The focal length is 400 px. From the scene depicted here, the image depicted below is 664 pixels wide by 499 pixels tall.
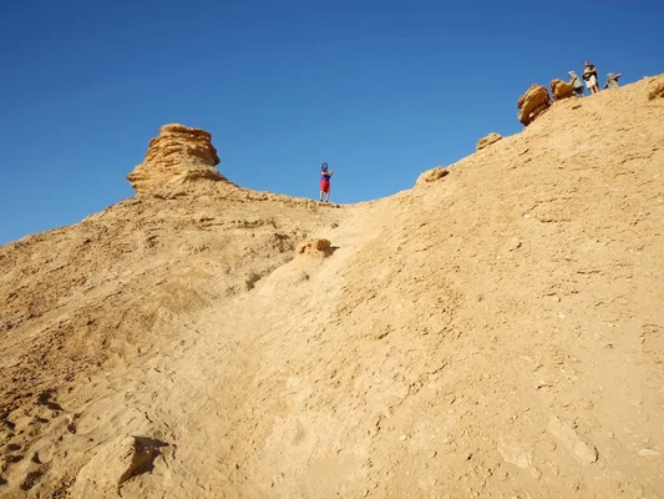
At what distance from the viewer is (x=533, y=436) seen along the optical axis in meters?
4.18

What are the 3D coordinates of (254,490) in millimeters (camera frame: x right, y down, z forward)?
(-971, 3026, 5042)

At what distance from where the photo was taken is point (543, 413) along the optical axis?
170 inches

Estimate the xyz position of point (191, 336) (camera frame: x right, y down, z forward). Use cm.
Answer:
(-303, 186, 862)

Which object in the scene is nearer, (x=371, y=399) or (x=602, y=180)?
(x=371, y=399)

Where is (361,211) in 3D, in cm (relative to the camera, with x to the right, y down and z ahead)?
(109, -139, 1476)

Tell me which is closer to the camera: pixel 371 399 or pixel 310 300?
pixel 371 399

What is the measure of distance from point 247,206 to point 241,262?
4.65 meters

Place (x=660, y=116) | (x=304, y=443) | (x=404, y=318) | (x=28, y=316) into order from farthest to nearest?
(x=28, y=316) → (x=660, y=116) → (x=404, y=318) → (x=304, y=443)

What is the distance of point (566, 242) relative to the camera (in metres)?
6.17

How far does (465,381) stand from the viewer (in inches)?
197

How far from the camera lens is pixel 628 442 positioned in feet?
12.6

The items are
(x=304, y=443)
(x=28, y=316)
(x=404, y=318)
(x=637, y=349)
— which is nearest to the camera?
(x=637, y=349)

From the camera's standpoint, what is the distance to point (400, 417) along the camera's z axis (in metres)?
5.01

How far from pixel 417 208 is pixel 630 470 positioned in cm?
640

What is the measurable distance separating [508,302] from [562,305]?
2.16 feet

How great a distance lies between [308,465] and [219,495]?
3.90 feet

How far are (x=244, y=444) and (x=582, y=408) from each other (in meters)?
4.32

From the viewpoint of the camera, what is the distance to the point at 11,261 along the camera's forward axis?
11882 mm

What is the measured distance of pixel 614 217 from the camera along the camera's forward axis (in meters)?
6.13

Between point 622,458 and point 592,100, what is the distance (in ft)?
27.7

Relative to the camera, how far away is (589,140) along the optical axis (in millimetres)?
7984
